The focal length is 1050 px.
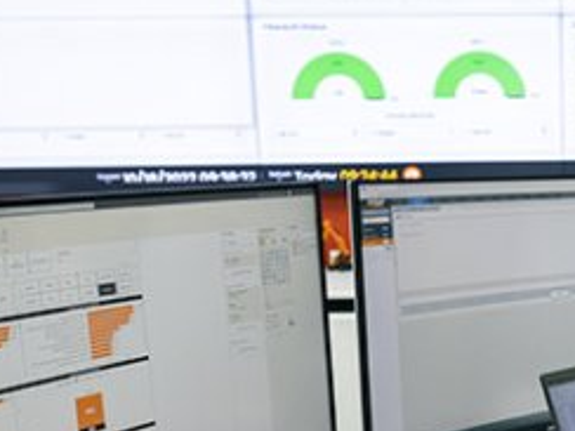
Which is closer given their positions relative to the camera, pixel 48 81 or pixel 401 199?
pixel 401 199

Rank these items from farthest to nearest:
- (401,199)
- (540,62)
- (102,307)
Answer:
1. (540,62)
2. (401,199)
3. (102,307)

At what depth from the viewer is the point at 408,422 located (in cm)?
142

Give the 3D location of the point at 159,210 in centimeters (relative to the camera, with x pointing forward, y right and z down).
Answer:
(119, -12, 0)

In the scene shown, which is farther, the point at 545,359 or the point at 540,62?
the point at 540,62

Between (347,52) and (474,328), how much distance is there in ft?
7.77

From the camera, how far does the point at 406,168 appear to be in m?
3.74

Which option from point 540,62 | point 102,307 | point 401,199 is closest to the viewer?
point 102,307

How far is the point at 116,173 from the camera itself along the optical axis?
3.94 meters

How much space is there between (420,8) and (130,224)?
264 centimetres

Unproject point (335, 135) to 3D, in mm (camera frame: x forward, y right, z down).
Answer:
(3772, 178, -275)

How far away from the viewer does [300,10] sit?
147 inches

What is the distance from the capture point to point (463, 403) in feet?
4.77

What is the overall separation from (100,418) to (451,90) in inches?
106

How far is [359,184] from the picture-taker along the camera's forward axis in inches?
56.2

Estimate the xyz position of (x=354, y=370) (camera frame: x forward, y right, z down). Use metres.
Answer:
(1.78, 0.11, 0.26)

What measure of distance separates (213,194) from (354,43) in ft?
8.42

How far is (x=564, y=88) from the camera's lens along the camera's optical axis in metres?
3.57

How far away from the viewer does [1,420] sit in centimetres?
108

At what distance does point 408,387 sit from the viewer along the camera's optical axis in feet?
4.66

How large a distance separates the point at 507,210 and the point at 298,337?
36 cm

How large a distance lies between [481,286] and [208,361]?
0.42m
